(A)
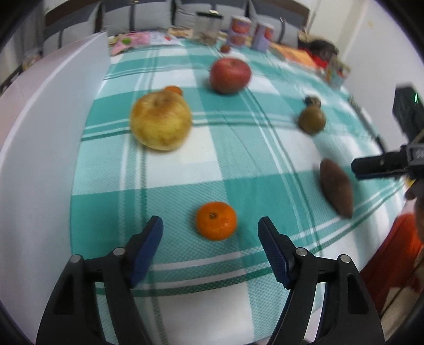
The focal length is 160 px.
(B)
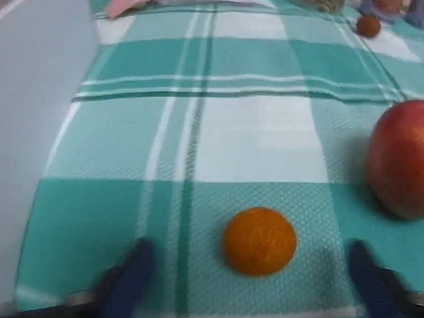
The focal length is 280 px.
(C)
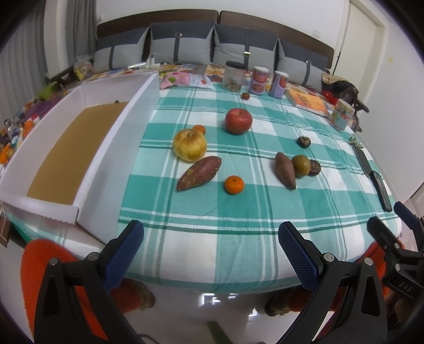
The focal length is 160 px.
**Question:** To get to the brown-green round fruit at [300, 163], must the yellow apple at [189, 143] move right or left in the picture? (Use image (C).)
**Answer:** Right.

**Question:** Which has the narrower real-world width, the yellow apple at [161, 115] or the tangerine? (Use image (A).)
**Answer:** The tangerine.

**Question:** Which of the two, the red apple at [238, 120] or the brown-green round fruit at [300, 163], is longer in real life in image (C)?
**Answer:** The red apple.

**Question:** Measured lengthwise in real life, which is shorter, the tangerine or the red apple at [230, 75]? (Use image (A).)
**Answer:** The tangerine.

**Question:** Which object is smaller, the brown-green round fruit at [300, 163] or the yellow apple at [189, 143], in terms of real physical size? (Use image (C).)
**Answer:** The brown-green round fruit.

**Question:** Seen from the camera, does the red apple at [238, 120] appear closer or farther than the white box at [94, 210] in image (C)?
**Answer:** Farther.

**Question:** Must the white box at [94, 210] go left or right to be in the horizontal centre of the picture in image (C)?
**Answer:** Right.

